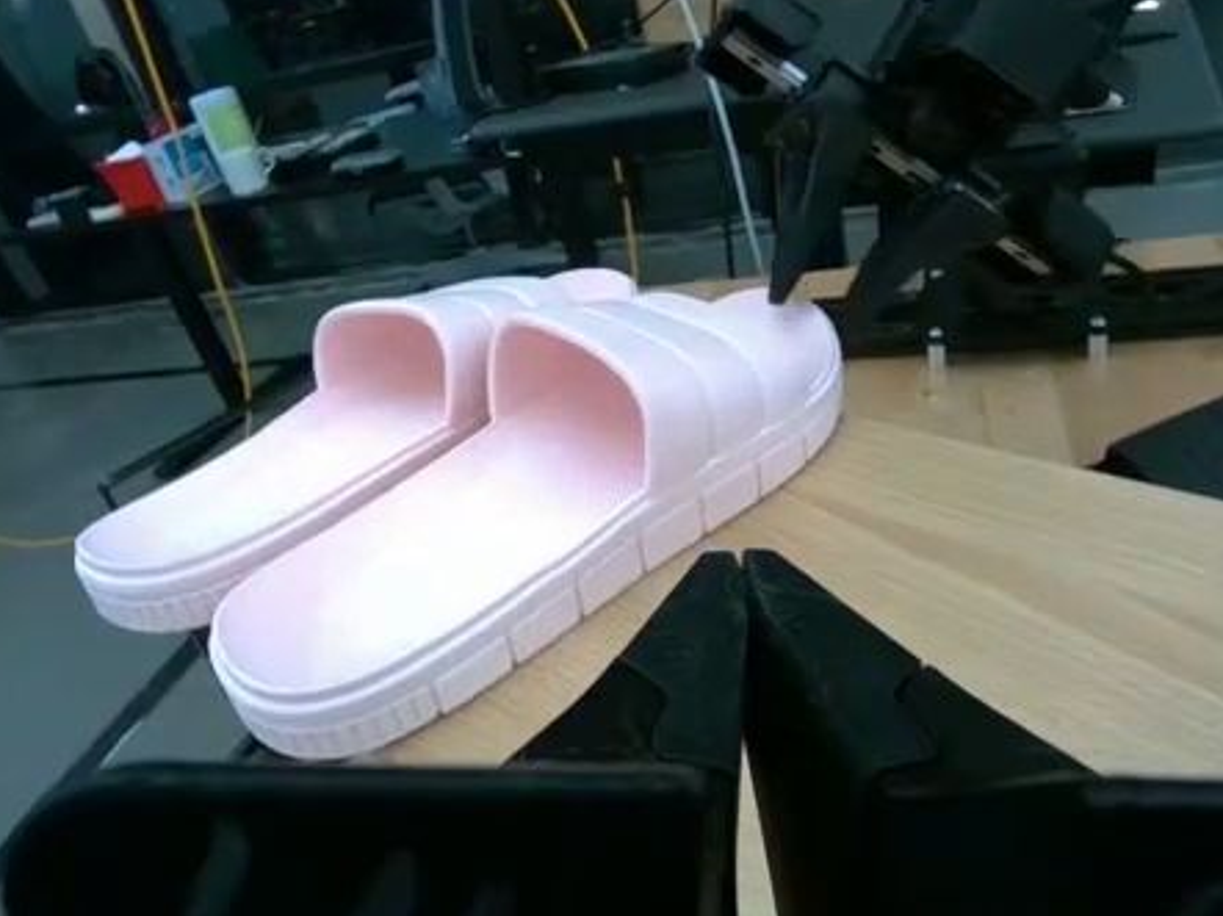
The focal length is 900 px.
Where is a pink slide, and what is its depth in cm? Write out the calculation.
Pixel: (665, 394)
Edge pixels: (228, 688), (787, 304)
Apparent size = sqrt((787 - 228)^2 + (688 - 304)^2) = 678 px
Actual size: about 22.8 cm
Depth = focal length * actual size / apparent size = 900 * 22.8 / 678 = 30.3 cm
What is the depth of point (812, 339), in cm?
33.5
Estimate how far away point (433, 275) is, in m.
3.58
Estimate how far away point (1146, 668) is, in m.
0.22
